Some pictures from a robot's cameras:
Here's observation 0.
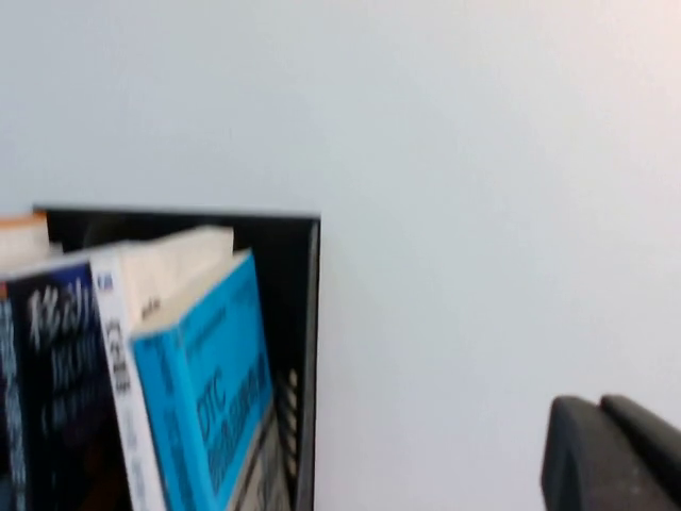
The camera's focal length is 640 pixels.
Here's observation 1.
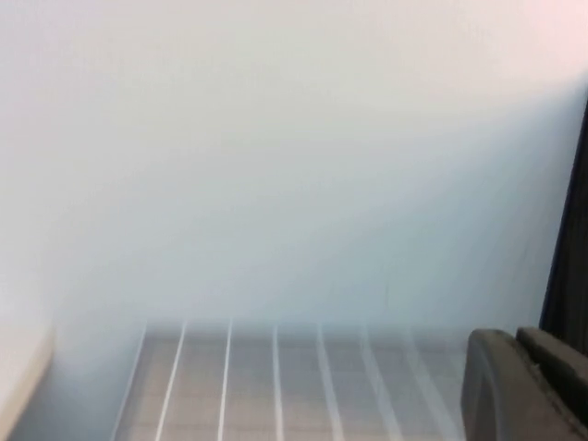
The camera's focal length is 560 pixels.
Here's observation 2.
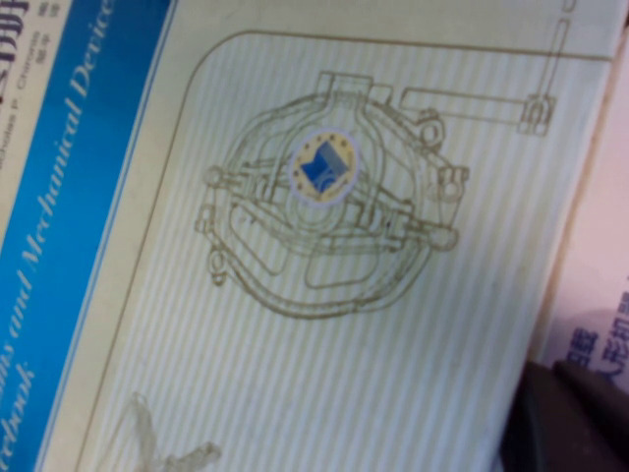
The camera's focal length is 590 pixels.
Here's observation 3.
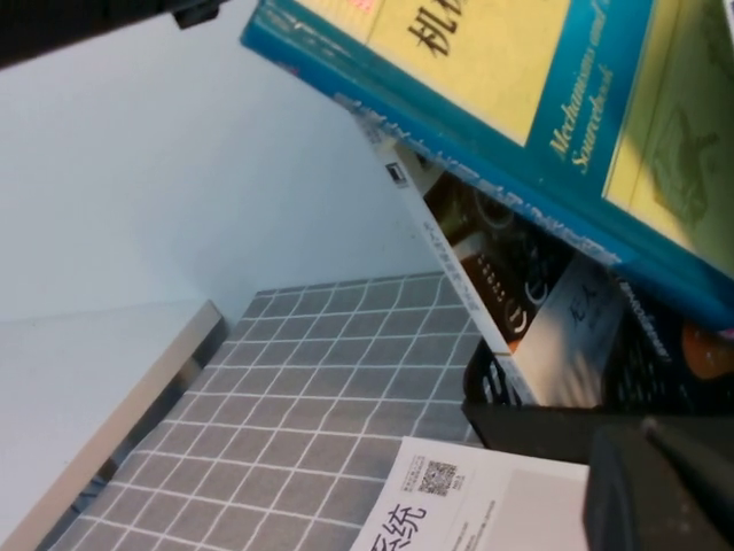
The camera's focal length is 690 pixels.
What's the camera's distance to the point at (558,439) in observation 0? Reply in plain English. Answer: Seen from the camera, the point at (558,439) in observation 0 lies at a depth of 0.111 m.
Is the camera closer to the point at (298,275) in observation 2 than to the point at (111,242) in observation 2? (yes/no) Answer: yes
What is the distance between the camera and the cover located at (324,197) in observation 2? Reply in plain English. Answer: From where the picture was taken, the cover located at (324,197) in observation 2 is about 0.143 m away.
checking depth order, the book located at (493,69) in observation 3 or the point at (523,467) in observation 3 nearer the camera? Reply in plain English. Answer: From the camera's viewpoint, the closer of the book located at (493,69) in observation 3 and the point at (523,467) in observation 3 is the book located at (493,69) in observation 3.
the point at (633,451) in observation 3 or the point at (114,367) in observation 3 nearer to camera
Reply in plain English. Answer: Measured from the camera, the closer of the point at (633,451) in observation 3 and the point at (114,367) in observation 3 is the point at (633,451) in observation 3.
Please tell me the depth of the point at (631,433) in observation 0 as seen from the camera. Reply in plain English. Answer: The point at (631,433) in observation 0 has a depth from the camera of 0.098 m.
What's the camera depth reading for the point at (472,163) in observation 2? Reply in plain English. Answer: From the lens, the point at (472,163) in observation 2 is about 0.130 m away.
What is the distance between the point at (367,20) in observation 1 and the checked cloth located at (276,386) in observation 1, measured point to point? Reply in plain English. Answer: The vector from the point at (367,20) in observation 1 to the checked cloth located at (276,386) in observation 1 has a length of 0.371 m.
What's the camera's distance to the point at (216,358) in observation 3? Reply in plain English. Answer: The point at (216,358) in observation 3 lies at roughly 0.782 m from the camera.
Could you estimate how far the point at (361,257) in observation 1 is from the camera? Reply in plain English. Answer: The camera is separated from the point at (361,257) in observation 1 by 0.625 m.
